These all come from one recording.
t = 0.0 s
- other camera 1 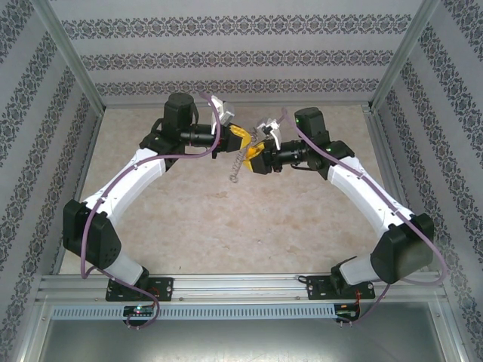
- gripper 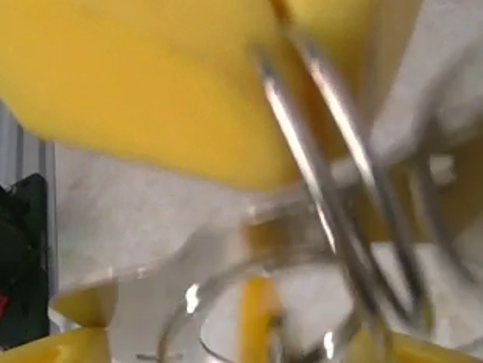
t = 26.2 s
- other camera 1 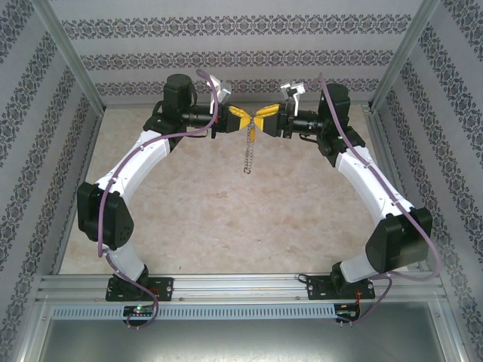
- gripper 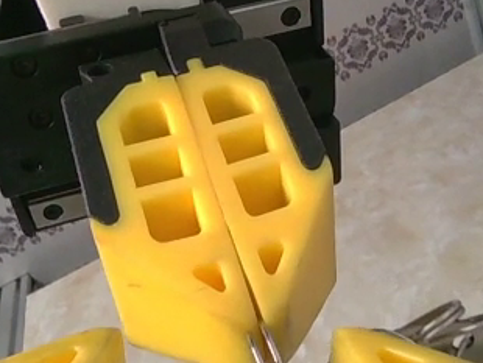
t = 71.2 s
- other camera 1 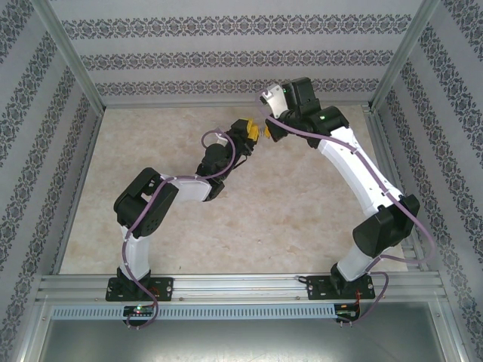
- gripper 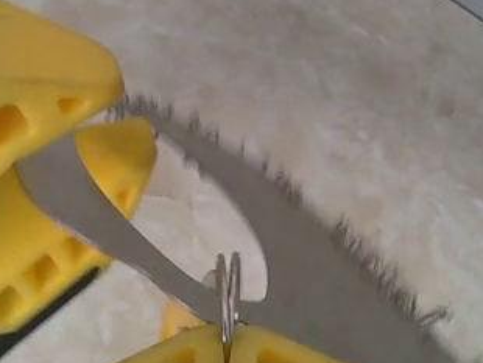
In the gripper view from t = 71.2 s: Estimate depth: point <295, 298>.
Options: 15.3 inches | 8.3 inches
15.3 inches
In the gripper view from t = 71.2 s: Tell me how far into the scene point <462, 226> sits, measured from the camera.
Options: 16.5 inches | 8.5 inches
16.5 inches
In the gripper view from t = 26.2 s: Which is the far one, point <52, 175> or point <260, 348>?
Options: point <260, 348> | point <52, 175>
point <52, 175>
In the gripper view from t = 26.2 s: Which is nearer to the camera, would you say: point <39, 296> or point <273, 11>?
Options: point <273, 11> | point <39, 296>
point <273, 11>
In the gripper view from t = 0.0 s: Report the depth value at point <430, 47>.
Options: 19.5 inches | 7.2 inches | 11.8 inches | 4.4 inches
19.5 inches
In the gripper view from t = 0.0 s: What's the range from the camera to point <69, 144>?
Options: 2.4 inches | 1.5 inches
2.4 inches
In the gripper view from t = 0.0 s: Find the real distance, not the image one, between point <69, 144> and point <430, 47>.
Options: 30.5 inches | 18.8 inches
18.8 inches
